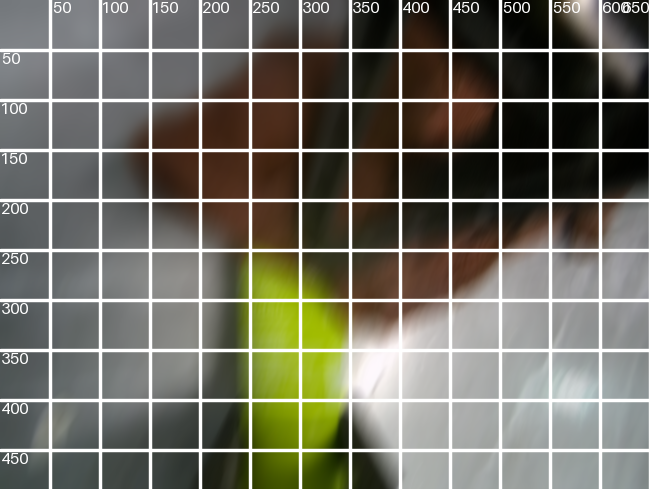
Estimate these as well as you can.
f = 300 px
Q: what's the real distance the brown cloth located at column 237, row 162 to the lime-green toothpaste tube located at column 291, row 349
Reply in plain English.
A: Straight line: 53 mm.
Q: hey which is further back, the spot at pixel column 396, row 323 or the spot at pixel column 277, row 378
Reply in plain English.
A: It's the spot at pixel column 396, row 323.
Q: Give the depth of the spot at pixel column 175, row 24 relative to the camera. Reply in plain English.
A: 117 mm, roughly.
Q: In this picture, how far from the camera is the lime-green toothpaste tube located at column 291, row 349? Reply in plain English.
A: The lime-green toothpaste tube located at column 291, row 349 sits about 85 mm away.
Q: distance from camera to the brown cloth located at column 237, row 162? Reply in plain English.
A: About 87 mm.
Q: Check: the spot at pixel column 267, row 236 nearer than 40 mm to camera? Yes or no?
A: No.
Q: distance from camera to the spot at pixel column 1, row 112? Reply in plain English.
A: It's about 91 mm away.
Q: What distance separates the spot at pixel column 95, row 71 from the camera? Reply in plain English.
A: Somewhere near 103 mm.
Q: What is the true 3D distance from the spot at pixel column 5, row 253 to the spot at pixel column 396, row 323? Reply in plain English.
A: Best guess: 127 mm.
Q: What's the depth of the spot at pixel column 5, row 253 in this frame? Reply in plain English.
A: Estimated at 84 mm.
